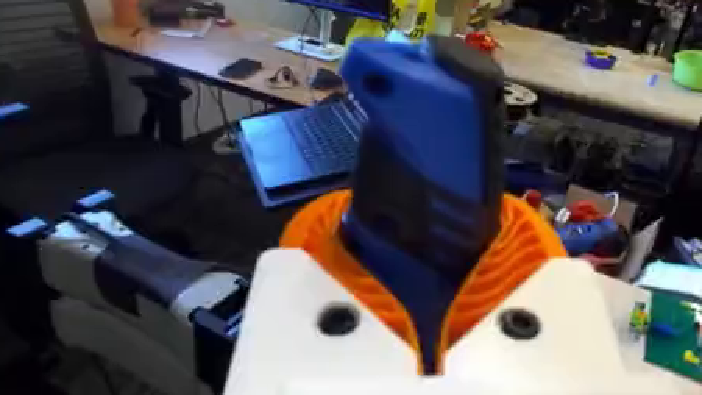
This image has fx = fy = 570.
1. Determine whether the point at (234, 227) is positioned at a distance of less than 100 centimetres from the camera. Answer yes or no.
no
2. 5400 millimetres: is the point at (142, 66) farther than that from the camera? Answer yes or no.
no
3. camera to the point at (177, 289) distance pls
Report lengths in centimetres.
45.7
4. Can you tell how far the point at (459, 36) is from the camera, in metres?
2.339
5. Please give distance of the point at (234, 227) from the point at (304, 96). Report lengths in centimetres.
99.7
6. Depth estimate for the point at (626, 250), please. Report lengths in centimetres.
105.0
